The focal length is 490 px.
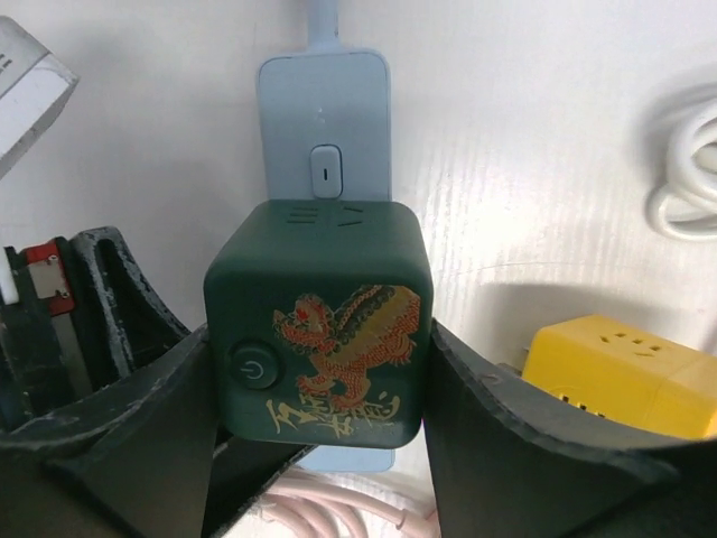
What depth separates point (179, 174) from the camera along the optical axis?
0.680ft

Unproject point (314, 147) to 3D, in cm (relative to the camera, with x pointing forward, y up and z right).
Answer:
(15.3, 3.8, -1.4)

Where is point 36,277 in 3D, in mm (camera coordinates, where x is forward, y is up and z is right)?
(120, -2, -82)

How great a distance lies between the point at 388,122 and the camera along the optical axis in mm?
151

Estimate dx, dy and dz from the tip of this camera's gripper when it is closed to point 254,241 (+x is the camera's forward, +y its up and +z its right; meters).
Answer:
(-0.028, 0.024, -0.014)

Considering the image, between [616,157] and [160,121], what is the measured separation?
7.55 inches

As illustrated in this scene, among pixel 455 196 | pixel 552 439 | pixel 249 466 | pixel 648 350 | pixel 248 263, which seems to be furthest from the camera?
pixel 455 196

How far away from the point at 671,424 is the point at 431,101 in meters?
0.142

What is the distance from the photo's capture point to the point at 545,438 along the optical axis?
2.61 inches

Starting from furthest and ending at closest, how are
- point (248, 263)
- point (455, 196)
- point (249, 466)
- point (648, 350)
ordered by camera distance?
point (455, 196) → point (648, 350) → point (249, 466) → point (248, 263)

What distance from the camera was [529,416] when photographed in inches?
3.14

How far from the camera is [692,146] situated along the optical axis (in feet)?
0.624

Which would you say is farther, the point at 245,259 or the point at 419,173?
the point at 419,173

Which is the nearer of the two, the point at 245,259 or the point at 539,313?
the point at 245,259

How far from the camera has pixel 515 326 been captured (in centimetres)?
23.0

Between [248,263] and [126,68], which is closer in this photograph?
[248,263]

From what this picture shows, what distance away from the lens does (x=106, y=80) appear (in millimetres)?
197

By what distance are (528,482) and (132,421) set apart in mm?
60

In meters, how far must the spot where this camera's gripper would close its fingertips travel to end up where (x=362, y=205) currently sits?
0.039

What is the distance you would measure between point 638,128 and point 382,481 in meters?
0.198

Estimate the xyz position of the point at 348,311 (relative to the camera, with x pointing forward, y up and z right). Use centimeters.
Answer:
(11.2, -0.9, -0.2)

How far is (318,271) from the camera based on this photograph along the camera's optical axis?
0.359ft

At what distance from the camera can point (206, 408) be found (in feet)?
0.388

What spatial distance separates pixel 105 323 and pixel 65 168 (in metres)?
0.115

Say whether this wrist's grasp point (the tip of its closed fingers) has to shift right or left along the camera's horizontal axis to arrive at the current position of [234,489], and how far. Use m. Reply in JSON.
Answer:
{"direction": "left", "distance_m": 0.027}

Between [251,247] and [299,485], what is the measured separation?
0.169 meters

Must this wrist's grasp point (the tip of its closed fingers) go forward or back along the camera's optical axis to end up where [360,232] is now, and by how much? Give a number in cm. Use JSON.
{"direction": "back", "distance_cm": 2.1}
